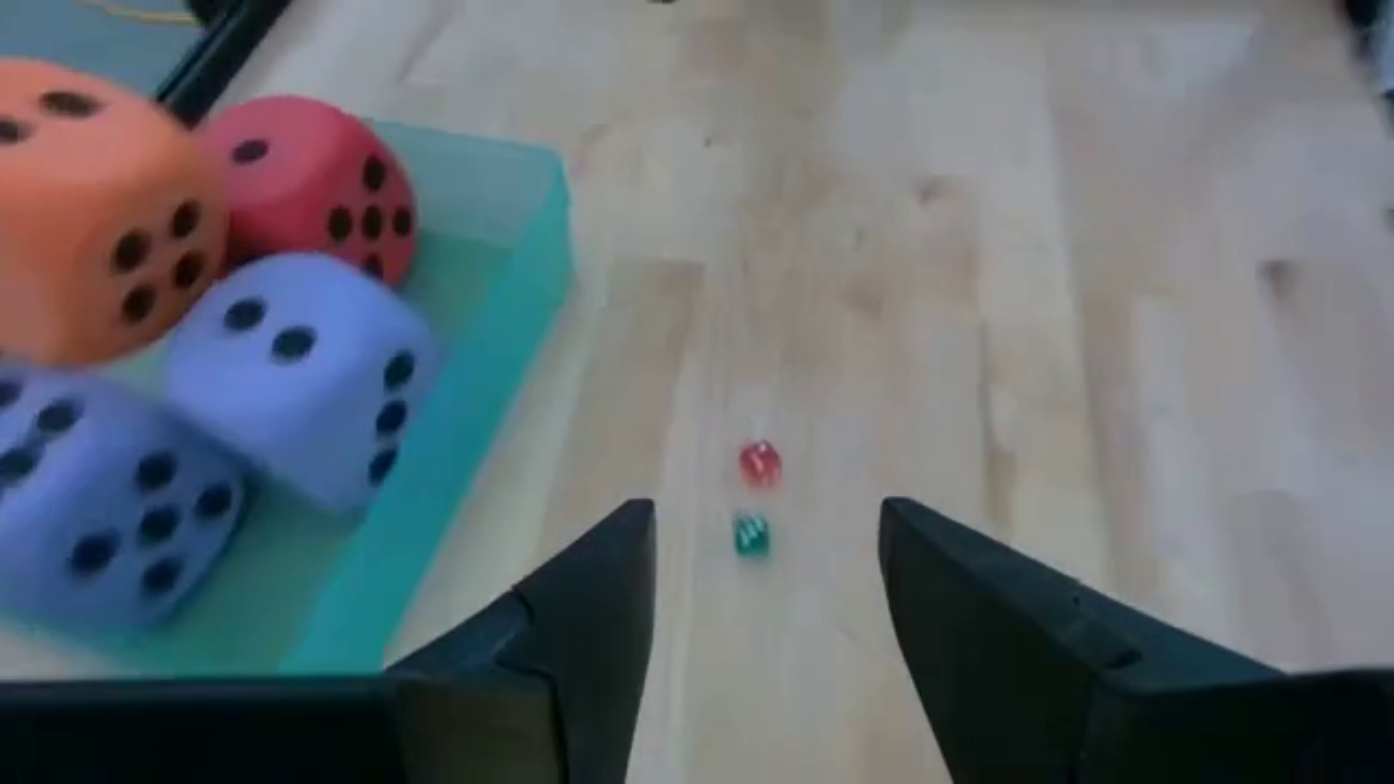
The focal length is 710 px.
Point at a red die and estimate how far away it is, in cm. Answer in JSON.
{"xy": [321, 199], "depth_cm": 30.3}
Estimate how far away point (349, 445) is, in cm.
26.8
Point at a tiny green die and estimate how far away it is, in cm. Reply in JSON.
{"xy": [748, 525], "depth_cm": 28.9}
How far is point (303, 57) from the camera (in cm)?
46.1
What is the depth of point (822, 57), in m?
0.434
